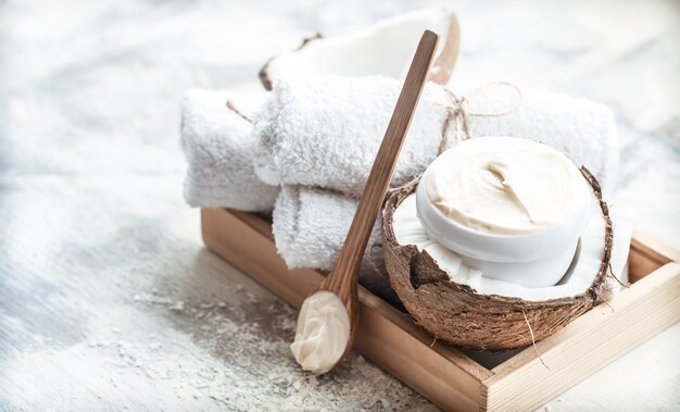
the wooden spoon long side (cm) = 18.7
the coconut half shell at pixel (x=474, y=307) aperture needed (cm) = 10.6
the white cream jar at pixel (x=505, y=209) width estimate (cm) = 8.5
